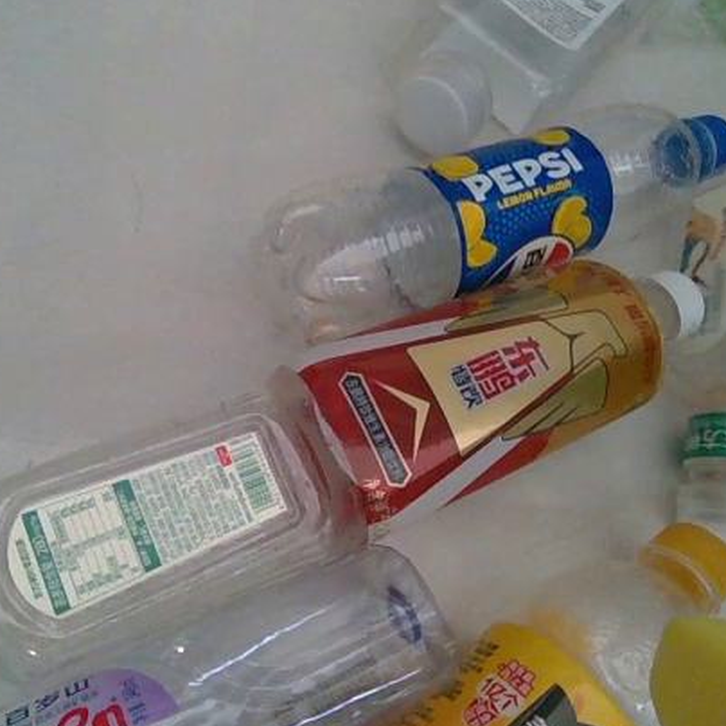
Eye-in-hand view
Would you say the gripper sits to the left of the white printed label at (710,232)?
Yes.
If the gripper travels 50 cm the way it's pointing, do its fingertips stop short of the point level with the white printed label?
No.
